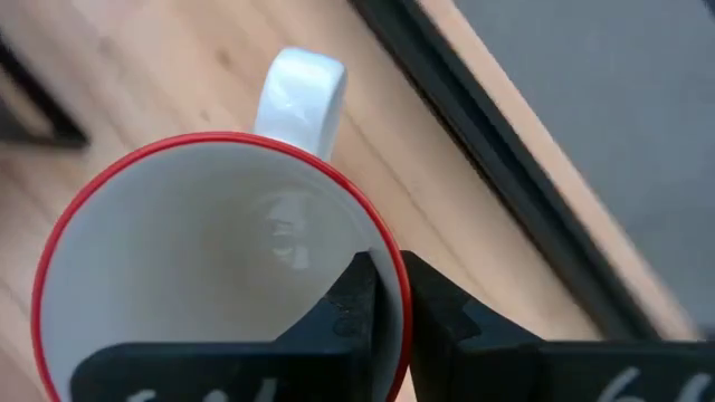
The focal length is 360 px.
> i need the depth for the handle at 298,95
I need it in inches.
4.1 inches
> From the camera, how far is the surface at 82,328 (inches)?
3.7 inches
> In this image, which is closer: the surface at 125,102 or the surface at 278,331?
The surface at 278,331
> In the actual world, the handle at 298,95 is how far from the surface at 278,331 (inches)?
3.2 inches
